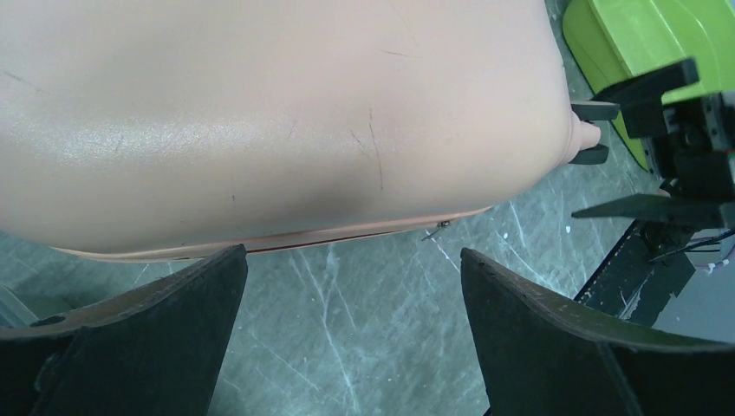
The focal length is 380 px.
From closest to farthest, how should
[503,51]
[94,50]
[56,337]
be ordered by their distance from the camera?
[56,337], [94,50], [503,51]

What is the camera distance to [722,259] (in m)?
0.602

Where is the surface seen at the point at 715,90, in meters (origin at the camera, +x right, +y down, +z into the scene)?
(0.607, -0.208, 0.644)

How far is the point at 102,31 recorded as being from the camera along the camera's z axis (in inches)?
6.77

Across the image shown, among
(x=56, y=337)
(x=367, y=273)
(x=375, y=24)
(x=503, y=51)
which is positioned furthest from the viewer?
(x=367, y=273)

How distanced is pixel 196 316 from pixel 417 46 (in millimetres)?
189

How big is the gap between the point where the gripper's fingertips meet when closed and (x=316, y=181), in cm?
6.8

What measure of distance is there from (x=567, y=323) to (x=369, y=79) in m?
0.169

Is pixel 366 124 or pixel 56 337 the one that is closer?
pixel 56 337

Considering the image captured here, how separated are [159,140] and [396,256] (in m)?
0.313

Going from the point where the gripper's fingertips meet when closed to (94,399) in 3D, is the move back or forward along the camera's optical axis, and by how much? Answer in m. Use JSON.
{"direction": "back", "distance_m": 0.082}

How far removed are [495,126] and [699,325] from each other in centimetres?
59.3

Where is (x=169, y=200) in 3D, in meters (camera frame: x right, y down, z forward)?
(-0.096, -0.005, 0.181)

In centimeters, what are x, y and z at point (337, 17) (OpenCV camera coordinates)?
(-1.6, -10.8, 20.9)

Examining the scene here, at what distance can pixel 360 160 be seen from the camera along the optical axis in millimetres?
210

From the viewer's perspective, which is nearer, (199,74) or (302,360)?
(199,74)

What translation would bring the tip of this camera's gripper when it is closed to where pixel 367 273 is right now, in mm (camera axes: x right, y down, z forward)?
(7, 55, 281)

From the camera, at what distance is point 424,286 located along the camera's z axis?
0.448 meters

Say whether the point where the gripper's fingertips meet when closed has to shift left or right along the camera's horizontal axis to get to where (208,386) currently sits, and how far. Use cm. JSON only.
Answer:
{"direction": "left", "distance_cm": 4.4}

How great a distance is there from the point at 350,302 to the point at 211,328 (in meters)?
0.310

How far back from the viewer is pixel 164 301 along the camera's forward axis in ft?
0.296

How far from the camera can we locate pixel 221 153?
183 millimetres

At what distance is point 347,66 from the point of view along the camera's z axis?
0.206m

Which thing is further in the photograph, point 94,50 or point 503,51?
point 503,51

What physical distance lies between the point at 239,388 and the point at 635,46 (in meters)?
0.768

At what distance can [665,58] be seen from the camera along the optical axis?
2.070 feet

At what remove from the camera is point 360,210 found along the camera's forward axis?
22.8 centimetres
